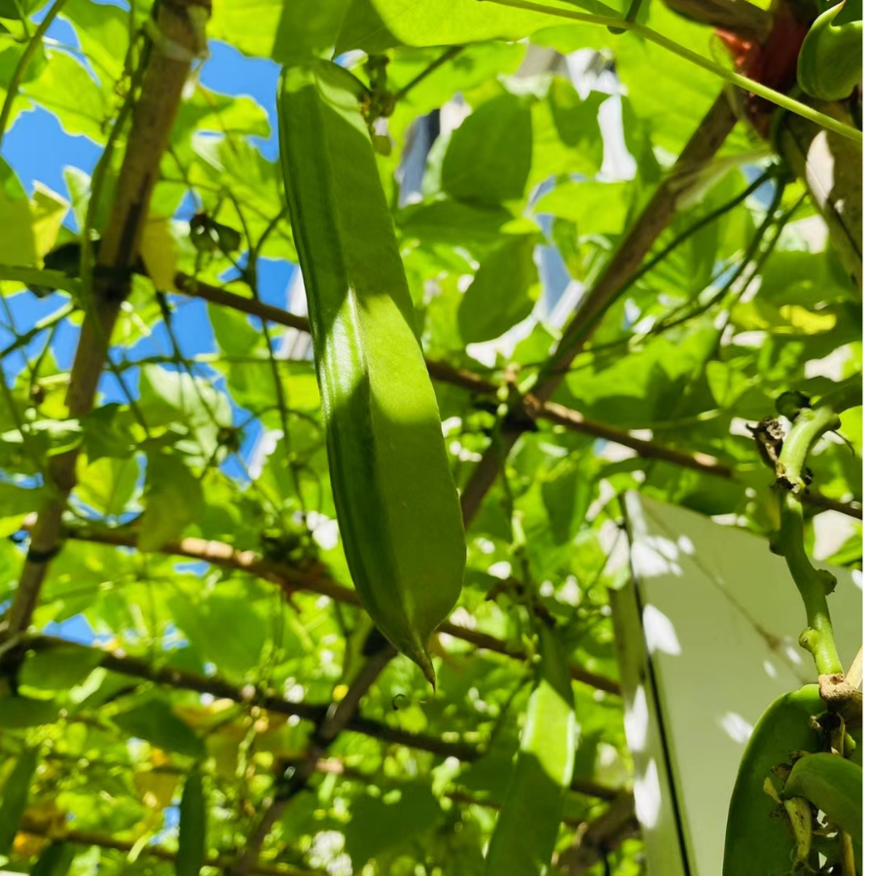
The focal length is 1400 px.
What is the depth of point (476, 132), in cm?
98.3
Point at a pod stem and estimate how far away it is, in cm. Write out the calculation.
Pixel: (796, 523)
Edge pixels: (814, 406), (820, 675)
Apparent size = √((820 − 814)² + (675 − 406)²) = 269 px
Actual size ≈ 11.5 cm
Distance from the camera = focal length × actual size ÷ apparent size = 1400 × 11.5 ÷ 269 = 59.9 cm
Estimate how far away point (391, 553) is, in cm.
52.9
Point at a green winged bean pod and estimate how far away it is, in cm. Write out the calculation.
Pixel: (371, 368)
Edge pixels: (312, 66), (429, 679)
Apparent size = √((429 − 312)² + (679 − 66)²) = 624 px
Actual size ≈ 24.4 cm
Distance from the camera = focal length × actual size ÷ apparent size = 1400 × 24.4 ÷ 624 = 54.7 cm
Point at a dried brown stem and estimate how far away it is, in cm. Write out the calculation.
Pixel: (527, 405)
Edge pixels: (176, 283), (862, 517)
Apparent size = √((862 − 176)² + (517 − 283)²) = 725 px
Actual size ≈ 51.0 cm
Distance from the camera = focal length × actual size ÷ apparent size = 1400 × 51.0 ÷ 725 = 98.5 cm
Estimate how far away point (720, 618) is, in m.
0.765
